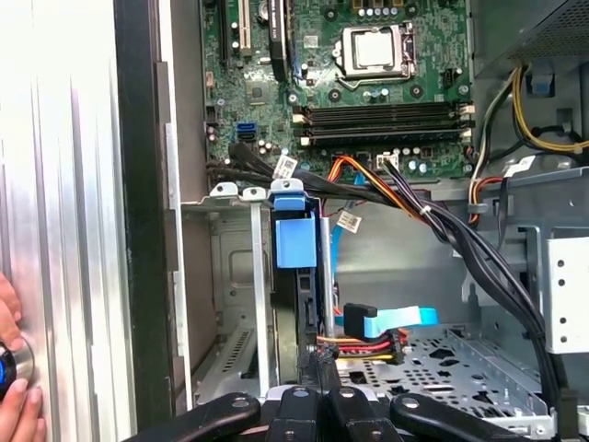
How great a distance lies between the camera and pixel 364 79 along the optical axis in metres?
0.33

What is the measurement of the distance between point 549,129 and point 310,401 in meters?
0.36

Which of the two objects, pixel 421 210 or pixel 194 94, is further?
pixel 194 94

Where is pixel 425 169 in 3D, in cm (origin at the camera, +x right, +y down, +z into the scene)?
(11.8, -5.0, 32.7)

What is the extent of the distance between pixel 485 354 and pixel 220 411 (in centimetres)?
27.2

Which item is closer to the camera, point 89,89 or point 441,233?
point 441,233

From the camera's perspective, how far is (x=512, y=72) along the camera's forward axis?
12.93 inches

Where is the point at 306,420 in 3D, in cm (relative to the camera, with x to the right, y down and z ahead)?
(0.3, 5.2, 9.6)

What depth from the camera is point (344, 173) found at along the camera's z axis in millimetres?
334

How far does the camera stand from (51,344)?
36.0 cm

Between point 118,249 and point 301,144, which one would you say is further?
point 118,249

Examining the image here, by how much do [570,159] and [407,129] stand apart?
134 mm

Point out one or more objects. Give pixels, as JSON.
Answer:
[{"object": "red-yellow-black power cable plug", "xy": [368, 348]}, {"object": "blue data cable", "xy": [396, 320]}]

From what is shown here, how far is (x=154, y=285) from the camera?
0.18 metres

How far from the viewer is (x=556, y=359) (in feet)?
0.69

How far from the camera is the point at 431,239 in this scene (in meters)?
0.35

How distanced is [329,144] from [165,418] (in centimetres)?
24.1

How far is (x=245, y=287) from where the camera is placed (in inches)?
13.85
